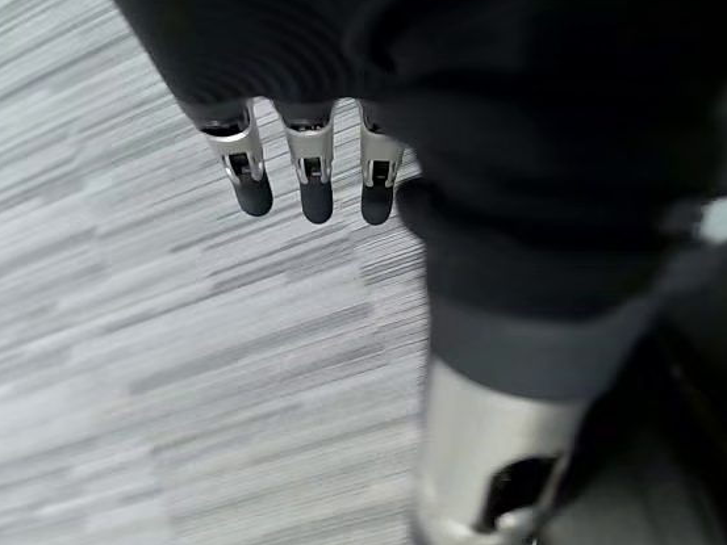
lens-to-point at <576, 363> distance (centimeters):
6.9
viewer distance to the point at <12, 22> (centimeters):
88.6
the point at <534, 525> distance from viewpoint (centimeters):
13.5
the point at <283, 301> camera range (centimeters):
71.5
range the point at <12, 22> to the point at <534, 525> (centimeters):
122.5
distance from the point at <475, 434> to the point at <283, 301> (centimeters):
61.9
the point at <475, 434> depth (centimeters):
12.1
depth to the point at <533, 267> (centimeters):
6.1
